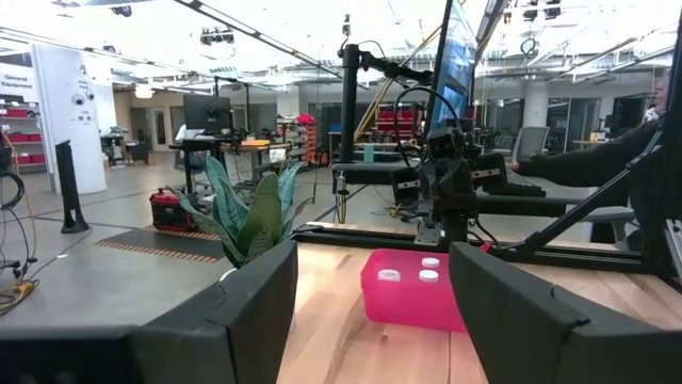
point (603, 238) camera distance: 0.65 m
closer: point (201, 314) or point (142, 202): Point (201, 314)
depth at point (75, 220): 3.28 m
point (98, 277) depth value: 2.26 m
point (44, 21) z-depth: 3.68 m
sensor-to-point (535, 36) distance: 4.02 m
